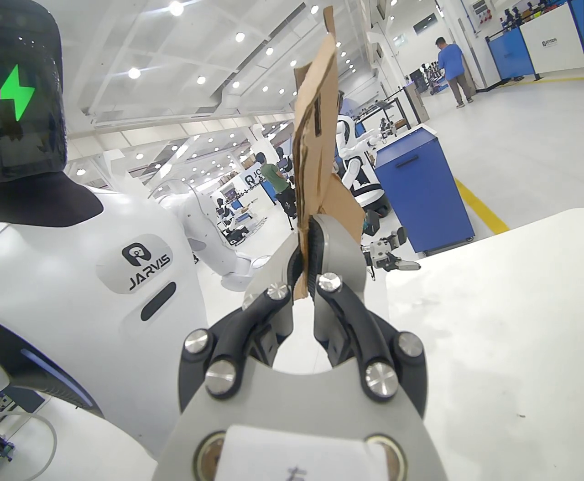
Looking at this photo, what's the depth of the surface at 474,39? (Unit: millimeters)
4205 millimeters
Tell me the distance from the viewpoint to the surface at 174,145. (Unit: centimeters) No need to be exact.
547 centimeters
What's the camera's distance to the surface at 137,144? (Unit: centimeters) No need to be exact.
433 centimeters
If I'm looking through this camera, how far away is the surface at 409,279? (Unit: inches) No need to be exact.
27 inches
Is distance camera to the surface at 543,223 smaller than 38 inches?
Yes
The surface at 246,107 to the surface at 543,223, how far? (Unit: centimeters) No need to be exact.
704 centimeters
